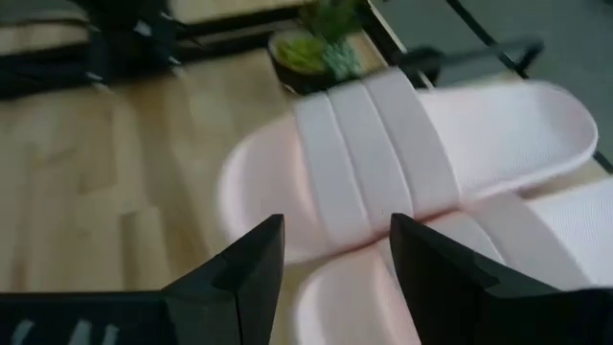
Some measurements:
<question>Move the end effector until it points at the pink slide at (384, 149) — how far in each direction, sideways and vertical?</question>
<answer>right by 3.2 centimetres, then up by 0.4 centimetres</answer>
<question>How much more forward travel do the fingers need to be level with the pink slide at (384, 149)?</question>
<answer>~8.1 centimetres</answer>
